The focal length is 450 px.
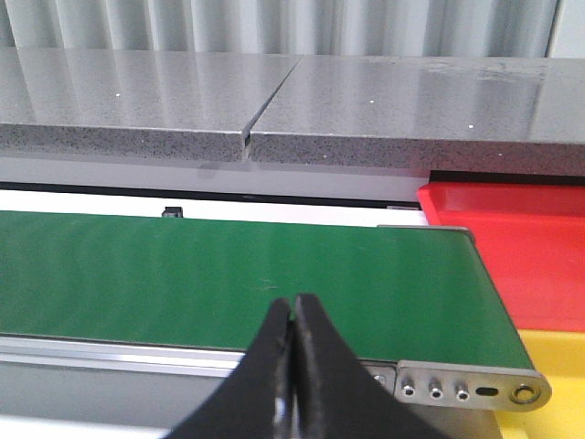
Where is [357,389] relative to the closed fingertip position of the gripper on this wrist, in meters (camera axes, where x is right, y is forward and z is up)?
(0.008, -0.043, 0.003)

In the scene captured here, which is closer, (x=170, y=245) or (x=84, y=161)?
(x=170, y=245)

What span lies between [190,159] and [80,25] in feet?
2.64

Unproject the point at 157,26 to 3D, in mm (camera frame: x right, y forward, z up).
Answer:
(-318, 1093, 438)

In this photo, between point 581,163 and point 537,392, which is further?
point 581,163

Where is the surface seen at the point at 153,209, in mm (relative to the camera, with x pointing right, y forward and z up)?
(-170, 563, -1)

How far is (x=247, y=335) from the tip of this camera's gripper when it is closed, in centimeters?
16.1

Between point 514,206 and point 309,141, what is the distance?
0.26 meters

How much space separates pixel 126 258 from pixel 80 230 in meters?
0.07

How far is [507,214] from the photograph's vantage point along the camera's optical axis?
0.54 metres

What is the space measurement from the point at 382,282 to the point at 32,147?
19.04 inches

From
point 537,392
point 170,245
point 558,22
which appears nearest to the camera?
point 537,392

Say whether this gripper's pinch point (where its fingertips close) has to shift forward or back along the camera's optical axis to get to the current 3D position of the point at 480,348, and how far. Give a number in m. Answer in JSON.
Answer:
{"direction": "forward", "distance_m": 0.143}

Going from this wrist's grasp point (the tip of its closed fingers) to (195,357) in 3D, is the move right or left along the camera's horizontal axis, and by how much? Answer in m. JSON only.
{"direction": "left", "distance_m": 0.058}

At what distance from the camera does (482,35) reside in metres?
1.02

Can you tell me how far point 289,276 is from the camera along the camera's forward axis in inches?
12.60

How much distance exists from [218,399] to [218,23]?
113.0cm

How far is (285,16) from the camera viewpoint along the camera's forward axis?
1061 millimetres

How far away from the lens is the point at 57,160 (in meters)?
0.59

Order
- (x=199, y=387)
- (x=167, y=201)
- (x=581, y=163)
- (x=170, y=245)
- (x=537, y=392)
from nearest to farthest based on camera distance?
(x=537, y=392)
(x=199, y=387)
(x=170, y=245)
(x=581, y=163)
(x=167, y=201)

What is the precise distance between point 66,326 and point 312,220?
313mm

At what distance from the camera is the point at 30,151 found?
57.6cm

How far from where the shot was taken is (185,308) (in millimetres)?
289

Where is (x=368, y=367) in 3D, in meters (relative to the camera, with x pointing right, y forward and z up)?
(0.044, 0.251, -0.088)

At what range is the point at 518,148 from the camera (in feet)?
1.64

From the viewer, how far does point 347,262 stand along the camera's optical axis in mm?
334

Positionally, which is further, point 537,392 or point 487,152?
point 487,152
